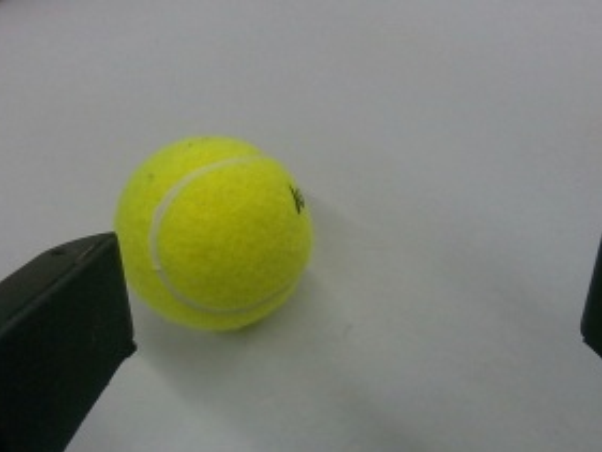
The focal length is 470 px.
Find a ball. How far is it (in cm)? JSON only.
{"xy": [215, 230], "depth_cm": 13.5}
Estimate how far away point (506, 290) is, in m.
0.188
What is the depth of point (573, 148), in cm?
23.7
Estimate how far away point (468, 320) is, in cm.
18.0
